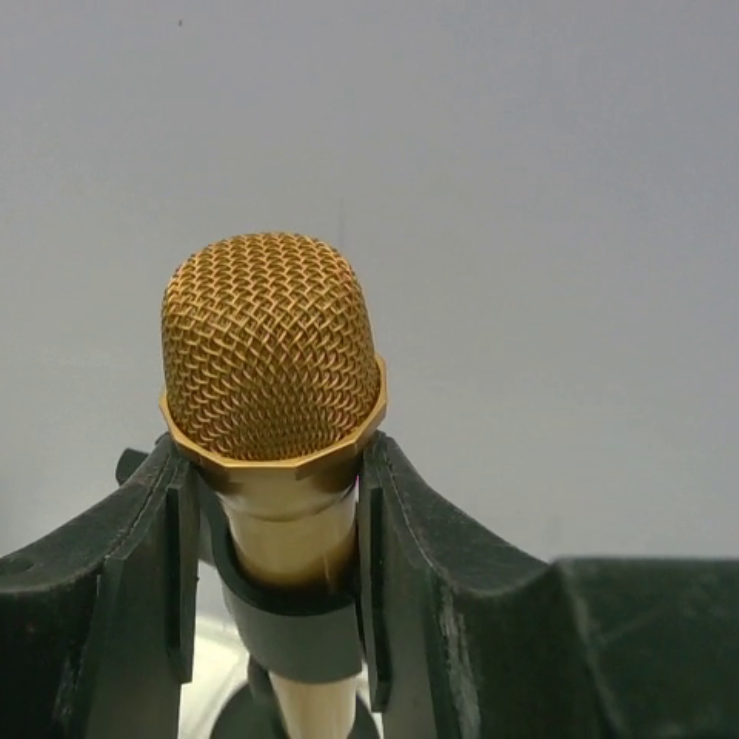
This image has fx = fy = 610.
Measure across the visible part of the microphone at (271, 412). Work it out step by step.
Real size ~ 4.5 cm
Edge pixels: (163, 412), (384, 412)
Size in pixels = 384 - 163 = 221 px
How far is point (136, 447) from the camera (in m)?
0.379
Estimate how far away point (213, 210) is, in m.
0.260
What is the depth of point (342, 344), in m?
0.112
